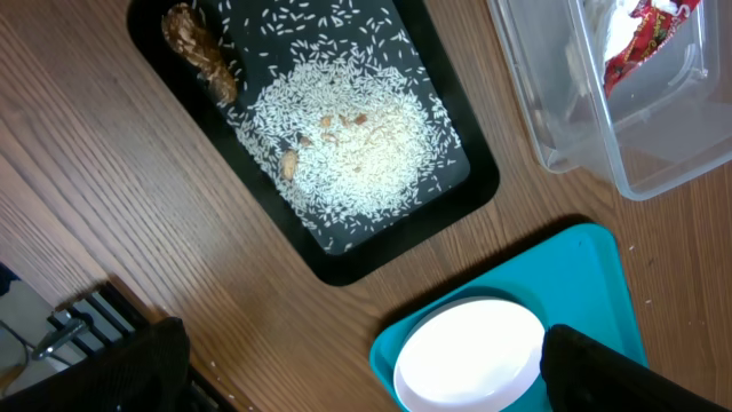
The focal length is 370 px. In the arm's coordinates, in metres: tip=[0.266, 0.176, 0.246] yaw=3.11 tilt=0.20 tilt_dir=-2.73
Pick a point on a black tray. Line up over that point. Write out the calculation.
Black tray: pixel (341, 269)
Going straight down, the gripper lands at: (316, 143)
Offset right in the picture: about 0.019 m
Offset up in the picture: about -0.126 m
Picture right, in the arm's axes = (cos(yaw), sin(yaw)) = (cos(3.11), sin(3.11)) = (-1.000, 0.032)
Picture up, in the arm's axes = (-sin(yaw), cos(yaw)) = (-0.032, -1.000)
Move = offset right * picture right + offset up * picture up = 0.019 * (-1.000, 0.032) + (-0.126) * (-0.032, -1.000) = (-0.015, 0.127) m
New position = tip + move = (0.266, 0.176) + (-0.015, 0.127) = (0.251, 0.303) m
Length of the move = sqrt((-0.015)^2 + 0.127^2) = 0.128 m
Lined up to begin with (within 0.02 m)? 0.128 >= 0.02, so no
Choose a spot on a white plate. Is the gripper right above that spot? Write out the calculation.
White plate: pixel (466, 370)
Going straight down, the gripper lands at: (316, 143)
Offset right in the picture: about 0.170 m
Offset up in the picture: about -0.287 m
Picture right, in the arm's axes = (cos(yaw), sin(yaw)) = (cos(3.11), sin(3.11)) = (-1.000, 0.032)
Picture up, in the arm's axes = (-sin(yaw), cos(yaw)) = (-0.032, -1.000)
Move = offset right * picture right + offset up * picture up = 0.170 * (-1.000, 0.032) + (-0.287) * (-0.032, -1.000) = (-0.161, 0.292) m
New position = tip + move = (0.266, 0.176) + (-0.161, 0.292) = (0.105, 0.468) m
Length of the move = sqrt((-0.161)^2 + 0.292^2) = 0.333 m
Lined up (within 0.02 m)? 0.333 >= 0.02, so no
